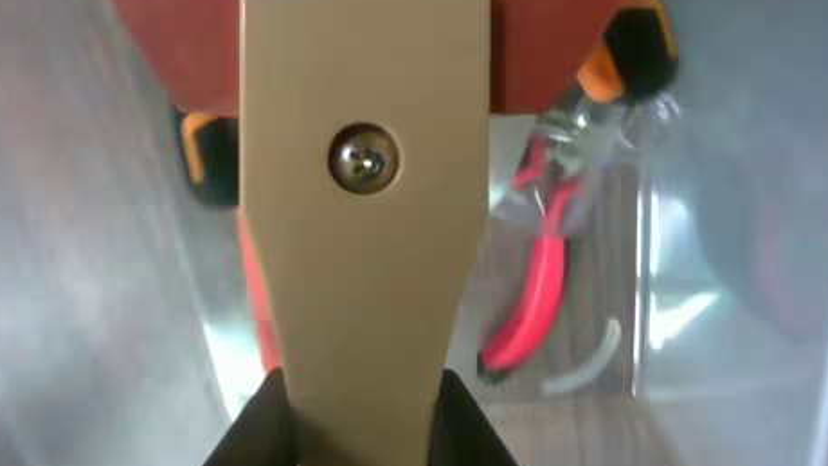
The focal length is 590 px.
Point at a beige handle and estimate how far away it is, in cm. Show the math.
Pixel: (364, 49)
Edges: (254, 243), (476, 243)
Apparent span = 476 - 254 = 222 px
Real span ~ 2.9 cm
Distance from the camera = focal length * real span / apparent span = 590 * 2.9 / 222 = 7.7 cm
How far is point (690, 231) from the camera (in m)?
0.20
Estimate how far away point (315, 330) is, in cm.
7.9
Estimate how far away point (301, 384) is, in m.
0.08
